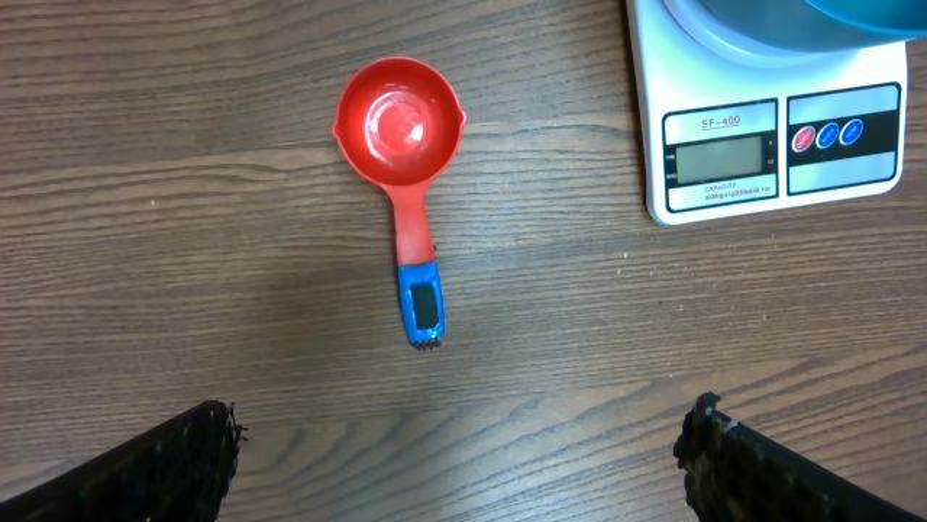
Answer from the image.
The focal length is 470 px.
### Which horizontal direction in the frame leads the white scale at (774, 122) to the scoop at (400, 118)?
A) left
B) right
A

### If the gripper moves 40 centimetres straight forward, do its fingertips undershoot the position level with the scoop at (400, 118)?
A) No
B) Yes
A

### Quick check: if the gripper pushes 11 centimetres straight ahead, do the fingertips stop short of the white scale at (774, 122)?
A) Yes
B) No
A

